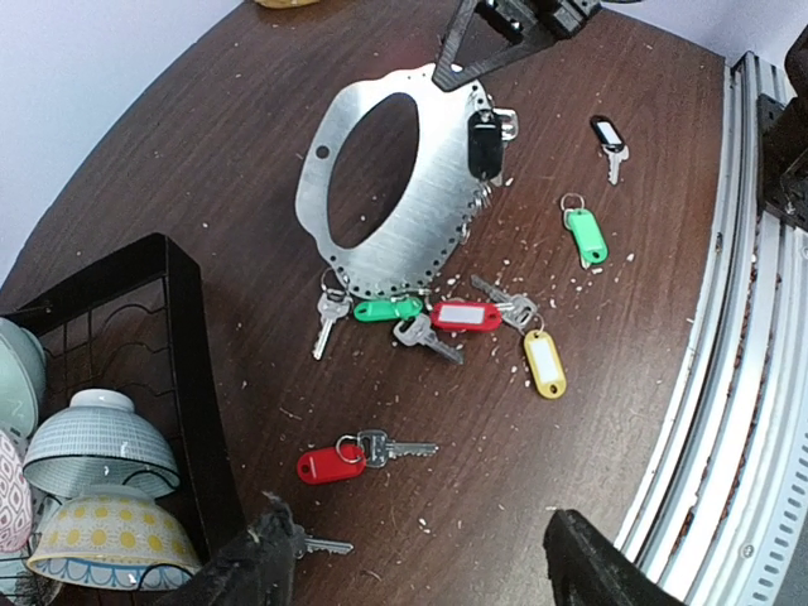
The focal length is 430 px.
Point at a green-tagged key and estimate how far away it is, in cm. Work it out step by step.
Pixel: (383, 309)
Endpoints: (353, 313), (421, 306)
Apparent size = sqrt((421 - 353)^2 + (313 - 306)^2) = 68 px
Real size ≈ 4.9 cm
Depth = focal length * real size / apparent size = 430 * 4.9 / 68 = 31.0 cm
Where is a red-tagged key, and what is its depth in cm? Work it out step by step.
Pixel: (456, 316)
Endpoints: (431, 316), (501, 316)
Apparent size = 501 - 431 = 70 px
Real size ≈ 4.9 cm
Depth = focal length * real size / apparent size = 430 * 4.9 / 70 = 30.1 cm
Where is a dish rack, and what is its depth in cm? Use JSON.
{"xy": [121, 327], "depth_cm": 31.2}
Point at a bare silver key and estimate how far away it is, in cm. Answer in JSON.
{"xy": [413, 333], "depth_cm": 28.8}
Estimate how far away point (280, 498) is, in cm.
26.4
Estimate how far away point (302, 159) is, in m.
0.36
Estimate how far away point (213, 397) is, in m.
0.27
